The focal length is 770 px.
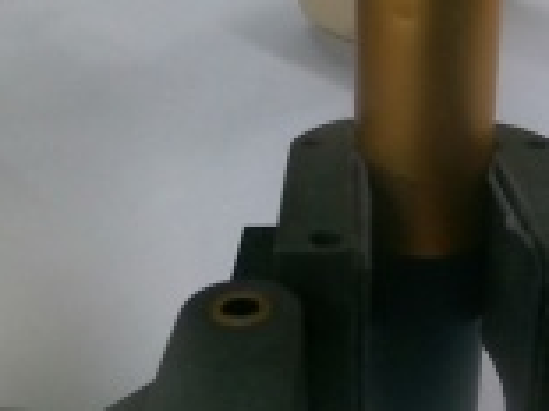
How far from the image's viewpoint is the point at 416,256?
82mm

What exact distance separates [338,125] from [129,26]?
0.356 m

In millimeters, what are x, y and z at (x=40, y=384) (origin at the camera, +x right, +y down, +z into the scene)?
(-74, 57, 261)

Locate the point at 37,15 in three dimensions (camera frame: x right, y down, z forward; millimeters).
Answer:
(-142, -115, 472)

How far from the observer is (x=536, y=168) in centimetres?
8.0

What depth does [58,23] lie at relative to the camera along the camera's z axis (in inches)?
17.96

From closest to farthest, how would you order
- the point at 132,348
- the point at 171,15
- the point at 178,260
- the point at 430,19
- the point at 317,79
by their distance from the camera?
1. the point at 430,19
2. the point at 132,348
3. the point at 178,260
4. the point at 317,79
5. the point at 171,15

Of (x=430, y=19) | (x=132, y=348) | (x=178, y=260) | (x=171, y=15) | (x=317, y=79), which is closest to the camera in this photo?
(x=430, y=19)

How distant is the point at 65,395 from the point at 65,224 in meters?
0.083

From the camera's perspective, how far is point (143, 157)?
13.21 inches

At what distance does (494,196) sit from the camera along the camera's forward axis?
0.078 metres

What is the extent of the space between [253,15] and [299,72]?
0.068 meters

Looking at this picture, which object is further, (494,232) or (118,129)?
(118,129)

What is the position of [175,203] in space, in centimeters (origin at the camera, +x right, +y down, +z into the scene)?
(-3.8, -0.1, 30.8)

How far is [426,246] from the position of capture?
0.081 meters

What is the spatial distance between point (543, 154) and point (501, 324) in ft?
0.065

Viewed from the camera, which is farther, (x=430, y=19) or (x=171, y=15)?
(x=171, y=15)

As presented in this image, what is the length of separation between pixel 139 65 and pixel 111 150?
66 millimetres

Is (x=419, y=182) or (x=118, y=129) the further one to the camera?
(x=118, y=129)

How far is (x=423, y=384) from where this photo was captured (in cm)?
8.7

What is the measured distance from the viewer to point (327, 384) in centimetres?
7.3

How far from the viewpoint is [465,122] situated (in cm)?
7.7

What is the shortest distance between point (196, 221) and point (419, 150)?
223 millimetres
